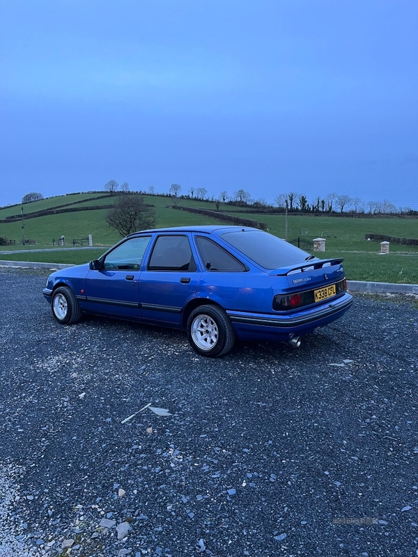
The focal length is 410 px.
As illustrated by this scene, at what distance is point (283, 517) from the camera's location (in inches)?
92.1

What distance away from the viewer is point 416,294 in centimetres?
841

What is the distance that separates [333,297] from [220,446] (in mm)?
2656

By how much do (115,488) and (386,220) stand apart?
76.9m

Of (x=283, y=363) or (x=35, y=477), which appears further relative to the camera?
(x=283, y=363)

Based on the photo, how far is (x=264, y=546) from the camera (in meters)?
2.15

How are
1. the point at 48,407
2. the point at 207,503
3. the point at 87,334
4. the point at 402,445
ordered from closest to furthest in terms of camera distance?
the point at 207,503 < the point at 402,445 < the point at 48,407 < the point at 87,334

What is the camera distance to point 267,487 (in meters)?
2.59

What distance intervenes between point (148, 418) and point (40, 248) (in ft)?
106

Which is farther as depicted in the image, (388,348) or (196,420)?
(388,348)

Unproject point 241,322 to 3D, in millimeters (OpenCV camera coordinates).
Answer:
(354, 475, 4516)

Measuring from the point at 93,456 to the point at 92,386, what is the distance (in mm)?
1275

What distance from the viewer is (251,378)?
4277 mm

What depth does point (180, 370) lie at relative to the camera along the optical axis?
4527mm

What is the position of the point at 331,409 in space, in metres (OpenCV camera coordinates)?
(1.06, 1.14, 3.58)

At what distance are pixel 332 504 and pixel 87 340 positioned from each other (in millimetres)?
4139

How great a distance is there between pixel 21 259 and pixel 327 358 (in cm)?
1812

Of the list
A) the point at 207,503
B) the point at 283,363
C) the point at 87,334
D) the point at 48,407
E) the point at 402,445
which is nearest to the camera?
the point at 207,503

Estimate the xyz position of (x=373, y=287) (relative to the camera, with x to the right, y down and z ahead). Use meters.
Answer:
(3.63, 0.19, 9.11)

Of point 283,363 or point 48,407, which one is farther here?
point 283,363

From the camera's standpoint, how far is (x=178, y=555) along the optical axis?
2102 millimetres

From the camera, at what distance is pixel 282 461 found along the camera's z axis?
286 cm

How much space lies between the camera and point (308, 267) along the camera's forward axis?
465 centimetres
